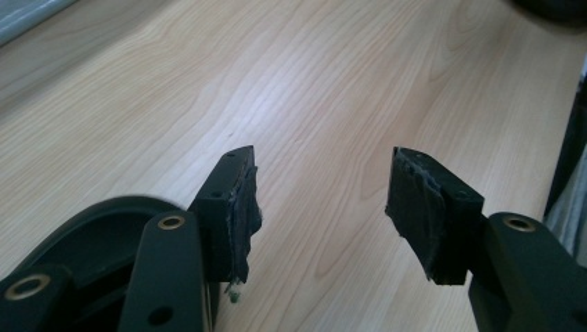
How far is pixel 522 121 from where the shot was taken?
26.1cm

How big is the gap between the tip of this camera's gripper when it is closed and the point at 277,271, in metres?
0.082

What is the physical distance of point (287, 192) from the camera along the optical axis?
190 mm

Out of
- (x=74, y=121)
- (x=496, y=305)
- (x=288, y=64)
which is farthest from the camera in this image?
(x=288, y=64)

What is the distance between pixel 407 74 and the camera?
0.815 ft

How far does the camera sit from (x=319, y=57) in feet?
0.767

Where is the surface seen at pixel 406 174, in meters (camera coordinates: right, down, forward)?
(0.035, 0.003, 0.095)

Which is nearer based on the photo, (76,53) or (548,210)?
(76,53)

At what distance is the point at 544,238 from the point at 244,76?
0.190m

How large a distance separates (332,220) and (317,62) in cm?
12.1

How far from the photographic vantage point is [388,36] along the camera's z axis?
259 millimetres

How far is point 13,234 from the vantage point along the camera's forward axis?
0.494 feet

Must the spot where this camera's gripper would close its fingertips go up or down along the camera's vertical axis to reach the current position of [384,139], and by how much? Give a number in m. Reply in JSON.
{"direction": "up", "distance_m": 0.027}

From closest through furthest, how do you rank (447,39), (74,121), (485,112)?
(74,121) → (485,112) → (447,39)

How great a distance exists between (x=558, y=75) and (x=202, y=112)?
13.34 inches

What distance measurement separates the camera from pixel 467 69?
267 mm

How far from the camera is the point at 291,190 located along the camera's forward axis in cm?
19.2

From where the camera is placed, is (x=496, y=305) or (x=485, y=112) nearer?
(x=496, y=305)

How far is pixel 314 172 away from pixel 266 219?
45 mm

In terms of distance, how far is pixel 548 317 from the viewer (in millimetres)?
47

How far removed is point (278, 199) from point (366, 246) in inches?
2.47

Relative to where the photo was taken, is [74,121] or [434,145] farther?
[434,145]

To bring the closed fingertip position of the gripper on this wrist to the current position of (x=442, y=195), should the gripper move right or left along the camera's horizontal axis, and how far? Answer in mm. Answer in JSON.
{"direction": "right", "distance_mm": 28}

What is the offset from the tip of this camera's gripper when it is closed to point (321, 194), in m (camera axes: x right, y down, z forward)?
(0.009, 0.011, 0.082)

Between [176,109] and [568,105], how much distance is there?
346 millimetres

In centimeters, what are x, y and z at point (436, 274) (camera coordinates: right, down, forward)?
(3.8, 2.9, 7.9)

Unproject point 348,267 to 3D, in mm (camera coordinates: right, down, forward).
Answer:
(33, 62, 183)
